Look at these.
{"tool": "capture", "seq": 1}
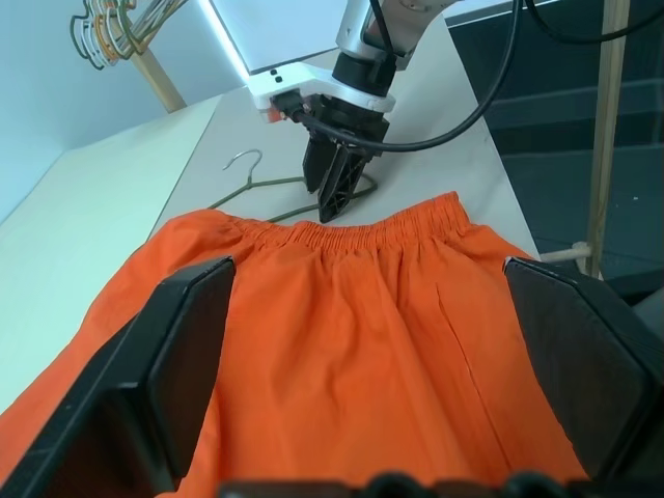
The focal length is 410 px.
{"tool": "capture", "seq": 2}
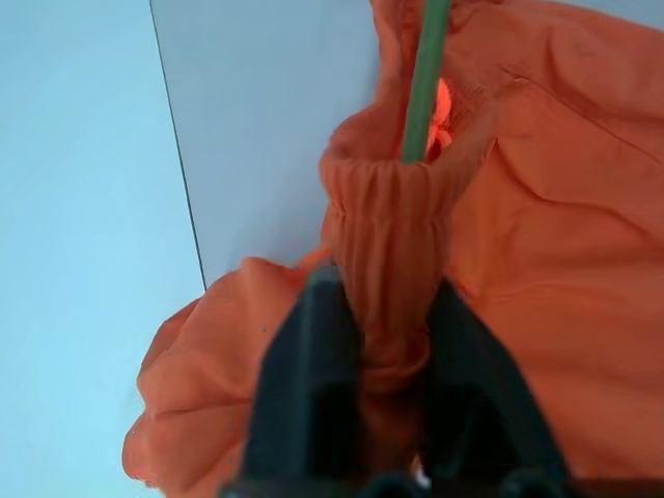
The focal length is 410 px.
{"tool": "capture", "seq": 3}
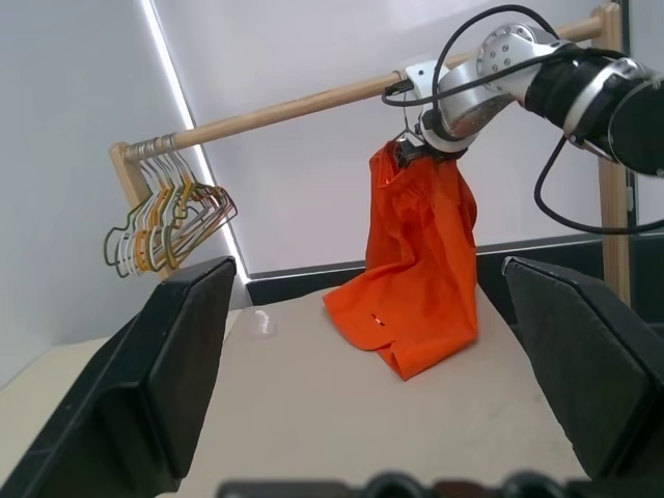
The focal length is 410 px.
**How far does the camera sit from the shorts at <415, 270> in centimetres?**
62.0 centimeters

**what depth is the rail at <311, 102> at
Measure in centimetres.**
64.3 centimeters

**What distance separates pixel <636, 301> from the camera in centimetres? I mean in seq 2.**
18.9 centimeters

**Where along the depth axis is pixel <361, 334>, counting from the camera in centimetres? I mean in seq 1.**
25.3 centimeters

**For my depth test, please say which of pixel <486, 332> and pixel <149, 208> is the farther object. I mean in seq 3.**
pixel <149, 208>

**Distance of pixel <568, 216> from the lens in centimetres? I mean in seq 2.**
20.1 centimeters

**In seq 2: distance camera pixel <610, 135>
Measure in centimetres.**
19.7 centimeters

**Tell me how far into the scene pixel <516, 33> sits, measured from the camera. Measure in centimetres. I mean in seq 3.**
35.3 centimeters

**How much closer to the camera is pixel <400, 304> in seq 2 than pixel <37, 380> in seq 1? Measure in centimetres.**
28.1 centimeters

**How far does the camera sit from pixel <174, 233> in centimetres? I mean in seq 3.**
67.0 centimeters

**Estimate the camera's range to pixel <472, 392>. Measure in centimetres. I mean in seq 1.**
20.6 centimeters

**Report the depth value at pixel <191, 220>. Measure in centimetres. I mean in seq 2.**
32.3 centimeters

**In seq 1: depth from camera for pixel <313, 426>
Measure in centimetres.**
22.6 centimeters

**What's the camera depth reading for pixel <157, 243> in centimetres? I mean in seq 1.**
35.3 centimeters

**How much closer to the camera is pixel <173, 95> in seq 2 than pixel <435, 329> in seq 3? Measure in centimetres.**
15.7 centimeters

